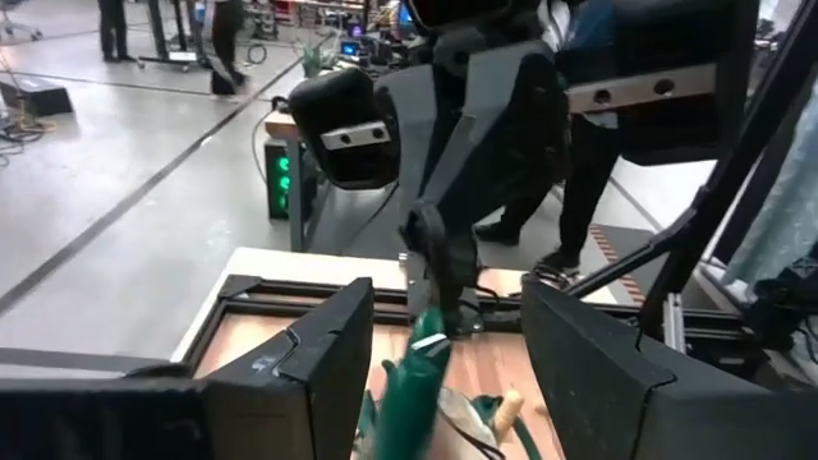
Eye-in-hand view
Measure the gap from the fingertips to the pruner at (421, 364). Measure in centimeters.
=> roughly 2.0 centimetres
